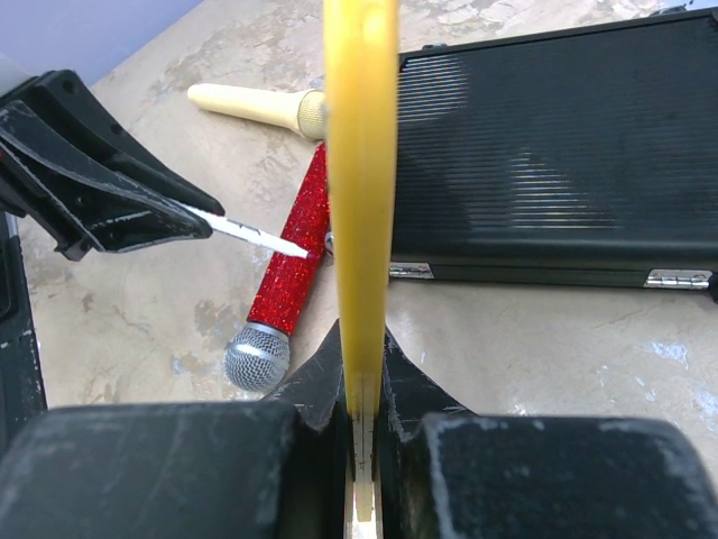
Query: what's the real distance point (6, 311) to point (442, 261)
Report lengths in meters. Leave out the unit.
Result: 0.506
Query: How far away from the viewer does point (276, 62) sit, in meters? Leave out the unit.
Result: 0.557
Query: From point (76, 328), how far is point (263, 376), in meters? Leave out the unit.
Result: 0.267
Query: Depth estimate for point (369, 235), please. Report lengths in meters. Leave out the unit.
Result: 0.063
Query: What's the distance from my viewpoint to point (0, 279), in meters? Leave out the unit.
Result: 0.527
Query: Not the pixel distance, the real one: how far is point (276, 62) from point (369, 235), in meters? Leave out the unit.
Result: 0.573
